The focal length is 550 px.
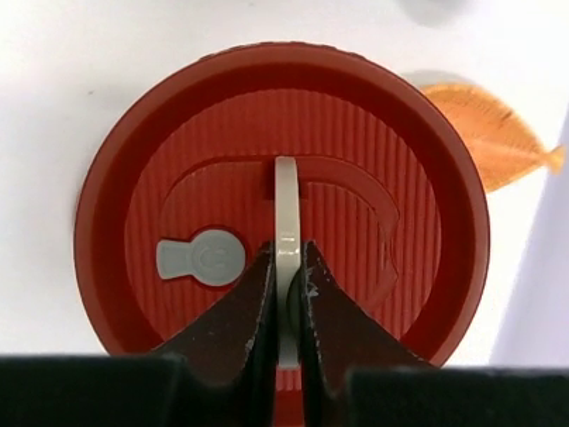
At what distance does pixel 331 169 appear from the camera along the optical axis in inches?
5.84

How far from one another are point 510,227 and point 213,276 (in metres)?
0.557

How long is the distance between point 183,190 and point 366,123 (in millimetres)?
53

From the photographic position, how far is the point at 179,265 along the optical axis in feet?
0.504

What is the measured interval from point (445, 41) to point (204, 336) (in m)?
0.469

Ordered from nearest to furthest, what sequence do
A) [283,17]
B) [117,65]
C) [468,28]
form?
[117,65]
[283,17]
[468,28]

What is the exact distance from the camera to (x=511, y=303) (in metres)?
0.683

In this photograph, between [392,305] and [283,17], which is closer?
[392,305]

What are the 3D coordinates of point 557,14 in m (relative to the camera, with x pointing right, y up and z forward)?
(0.296, 0.216, 0.575)

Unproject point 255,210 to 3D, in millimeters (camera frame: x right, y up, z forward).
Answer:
(-8, 1, 150)

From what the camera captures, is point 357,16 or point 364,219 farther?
point 357,16

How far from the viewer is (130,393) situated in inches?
1.33

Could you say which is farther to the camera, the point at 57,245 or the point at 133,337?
the point at 57,245

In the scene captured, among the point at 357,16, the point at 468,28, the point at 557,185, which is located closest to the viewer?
the point at 357,16

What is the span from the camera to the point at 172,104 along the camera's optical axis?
0.466ft

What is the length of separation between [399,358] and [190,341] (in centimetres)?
3.1

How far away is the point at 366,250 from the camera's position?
0.154m

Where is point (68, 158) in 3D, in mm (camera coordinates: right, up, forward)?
(-133, 34, 341)

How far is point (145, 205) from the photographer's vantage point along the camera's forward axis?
0.153 meters

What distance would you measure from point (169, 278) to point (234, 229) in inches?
0.91

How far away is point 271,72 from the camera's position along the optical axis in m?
0.142

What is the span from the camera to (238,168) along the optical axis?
149 millimetres

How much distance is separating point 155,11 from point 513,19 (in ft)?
1.227
